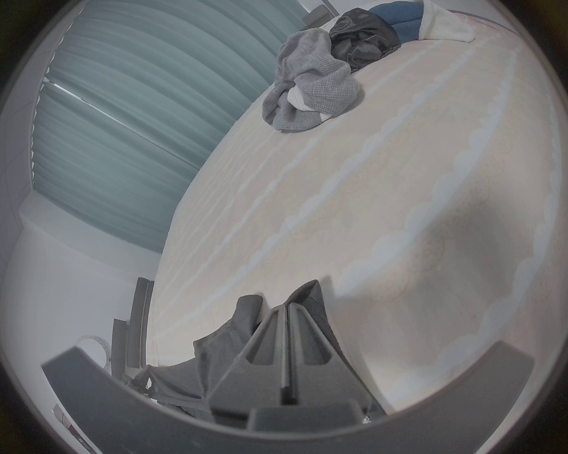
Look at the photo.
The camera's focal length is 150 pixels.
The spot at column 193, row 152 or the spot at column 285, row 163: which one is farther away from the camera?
the spot at column 193, row 152
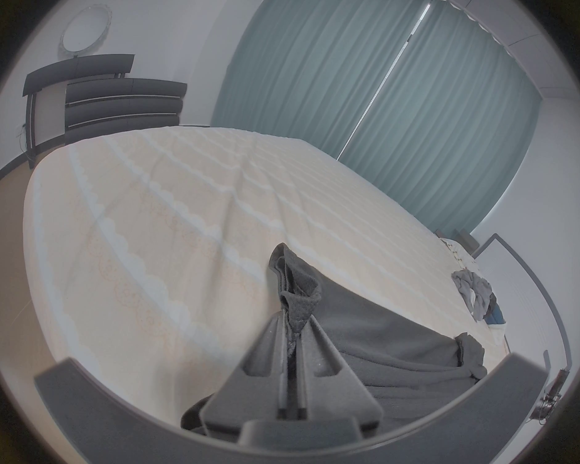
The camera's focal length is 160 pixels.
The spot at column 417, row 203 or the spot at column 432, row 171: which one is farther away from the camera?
the spot at column 417, row 203
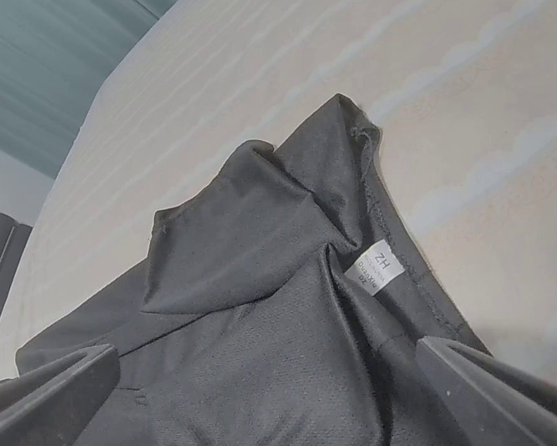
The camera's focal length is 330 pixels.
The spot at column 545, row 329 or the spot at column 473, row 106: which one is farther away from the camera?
the spot at column 473, row 106
